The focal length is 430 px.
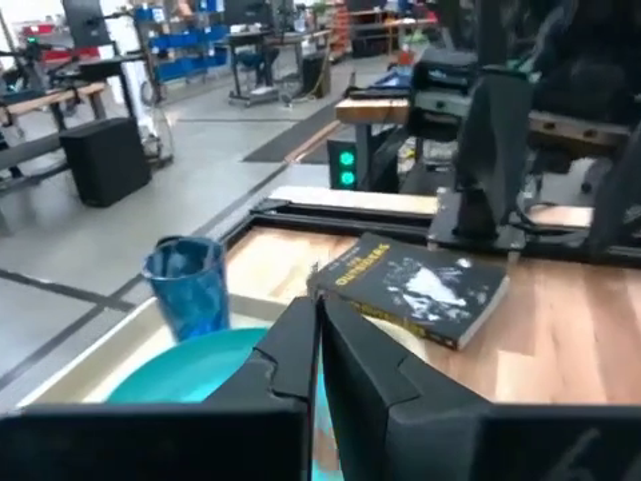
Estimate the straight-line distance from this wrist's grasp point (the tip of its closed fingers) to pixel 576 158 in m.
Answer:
0.215

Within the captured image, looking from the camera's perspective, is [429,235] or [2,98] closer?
[429,235]

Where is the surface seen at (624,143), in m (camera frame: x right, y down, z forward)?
(0.153, -0.049, 0.228)

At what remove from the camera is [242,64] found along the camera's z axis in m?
5.767

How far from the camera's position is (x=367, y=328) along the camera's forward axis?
0.088m

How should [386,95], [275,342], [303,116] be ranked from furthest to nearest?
[303,116]
[386,95]
[275,342]

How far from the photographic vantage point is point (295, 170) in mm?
3574

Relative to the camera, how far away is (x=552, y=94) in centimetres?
24.3

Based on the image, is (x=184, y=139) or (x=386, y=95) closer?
(x=386, y=95)

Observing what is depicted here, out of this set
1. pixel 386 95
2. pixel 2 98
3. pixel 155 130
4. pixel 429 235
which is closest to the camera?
pixel 429 235

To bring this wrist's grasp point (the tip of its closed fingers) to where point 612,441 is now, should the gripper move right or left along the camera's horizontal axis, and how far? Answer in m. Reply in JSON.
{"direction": "right", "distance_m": 0.022}

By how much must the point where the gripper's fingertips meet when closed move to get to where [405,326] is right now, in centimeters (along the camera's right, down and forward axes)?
(9.3, 7.7, 38.5)

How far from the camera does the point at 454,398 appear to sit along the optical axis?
0.201 feet

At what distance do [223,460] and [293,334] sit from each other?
48 millimetres

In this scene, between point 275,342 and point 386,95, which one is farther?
point 386,95

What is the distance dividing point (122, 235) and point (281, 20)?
12.226 ft

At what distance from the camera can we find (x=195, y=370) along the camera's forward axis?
1.417 feet

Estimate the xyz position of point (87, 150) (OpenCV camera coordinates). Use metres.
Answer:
(-1.693, -0.655, 3.015)

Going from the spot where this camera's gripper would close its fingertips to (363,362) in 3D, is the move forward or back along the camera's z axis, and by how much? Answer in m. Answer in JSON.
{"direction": "back", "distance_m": 0.039}

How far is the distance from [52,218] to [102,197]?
0.428m

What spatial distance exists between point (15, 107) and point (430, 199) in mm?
3028

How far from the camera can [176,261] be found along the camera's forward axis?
48.7 centimetres

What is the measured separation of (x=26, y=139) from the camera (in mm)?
3159

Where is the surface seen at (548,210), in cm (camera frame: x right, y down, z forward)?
(32.2, -4.3, 63.7)

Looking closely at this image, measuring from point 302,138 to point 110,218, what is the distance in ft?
6.880

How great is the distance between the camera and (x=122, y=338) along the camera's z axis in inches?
19.32

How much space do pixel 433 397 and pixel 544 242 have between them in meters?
0.617
